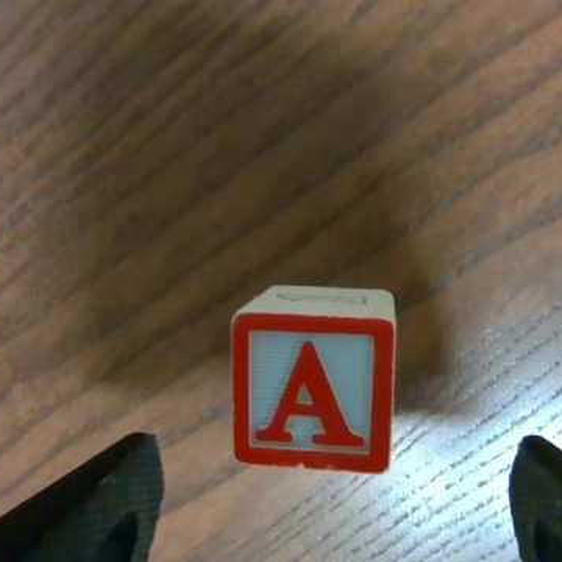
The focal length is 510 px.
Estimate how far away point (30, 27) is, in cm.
11.8
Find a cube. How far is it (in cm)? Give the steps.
Position in the image: (313, 333)
Edges: (232, 374), (391, 381)
Size in the image = sqrt((391 - 232)**2 + (381 - 374)**2) = 159 px
Actual size ~ 2.9 cm
Depth = focal length * actual size / size in the image = 510 * 2.9 / 159 = 9.3 cm
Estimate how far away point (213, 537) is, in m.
0.132
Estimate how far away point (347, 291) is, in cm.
11.5
